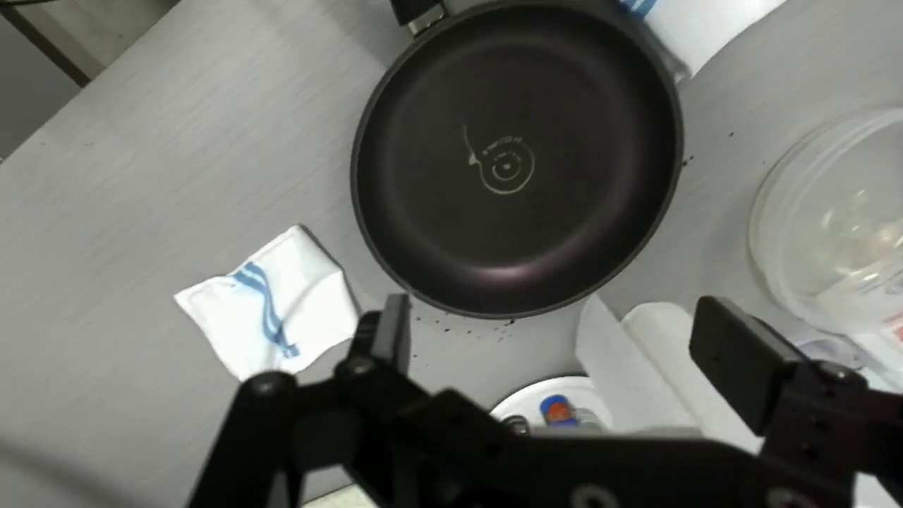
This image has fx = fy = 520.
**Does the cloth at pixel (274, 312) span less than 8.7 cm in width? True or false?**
false

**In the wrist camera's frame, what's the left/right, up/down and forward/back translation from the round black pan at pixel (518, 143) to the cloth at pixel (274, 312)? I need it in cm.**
left 25.3 / down 16.9 / forward 5.3

